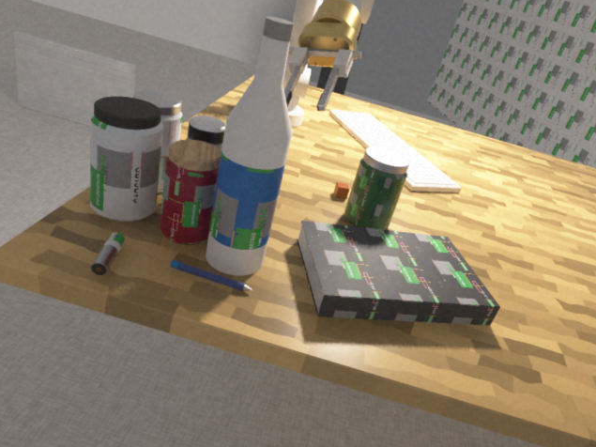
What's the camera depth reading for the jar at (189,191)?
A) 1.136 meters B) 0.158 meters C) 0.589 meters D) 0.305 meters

C)

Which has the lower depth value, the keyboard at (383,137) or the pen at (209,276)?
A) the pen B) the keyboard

A)

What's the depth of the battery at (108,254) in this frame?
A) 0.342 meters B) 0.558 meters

B)

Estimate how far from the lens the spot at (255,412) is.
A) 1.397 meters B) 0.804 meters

A)

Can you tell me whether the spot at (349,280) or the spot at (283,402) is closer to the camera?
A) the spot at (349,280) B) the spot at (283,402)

A)

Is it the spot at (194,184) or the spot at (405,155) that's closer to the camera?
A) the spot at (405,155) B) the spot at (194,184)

B)

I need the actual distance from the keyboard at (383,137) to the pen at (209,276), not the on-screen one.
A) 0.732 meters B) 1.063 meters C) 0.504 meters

A)

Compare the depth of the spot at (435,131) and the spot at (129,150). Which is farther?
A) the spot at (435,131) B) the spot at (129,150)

A)

